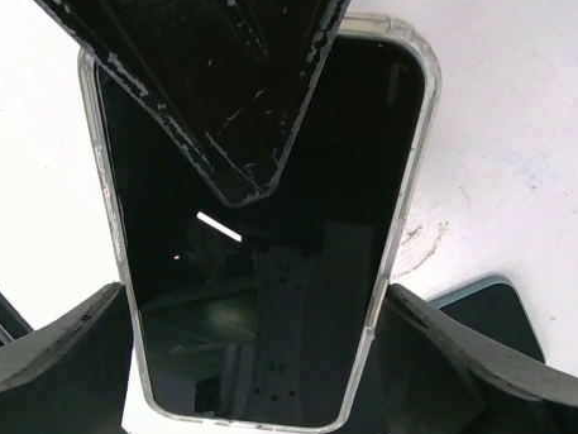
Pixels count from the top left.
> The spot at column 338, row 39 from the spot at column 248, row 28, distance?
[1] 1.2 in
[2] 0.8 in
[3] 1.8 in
2
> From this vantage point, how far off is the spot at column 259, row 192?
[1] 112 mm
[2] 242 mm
1
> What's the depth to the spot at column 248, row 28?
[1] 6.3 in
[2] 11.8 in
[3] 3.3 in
3
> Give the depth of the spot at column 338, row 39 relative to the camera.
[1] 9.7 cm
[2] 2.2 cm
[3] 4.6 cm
1
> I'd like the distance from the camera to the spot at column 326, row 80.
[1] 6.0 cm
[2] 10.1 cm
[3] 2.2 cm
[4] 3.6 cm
2
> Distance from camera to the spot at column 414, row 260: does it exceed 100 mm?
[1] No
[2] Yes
2
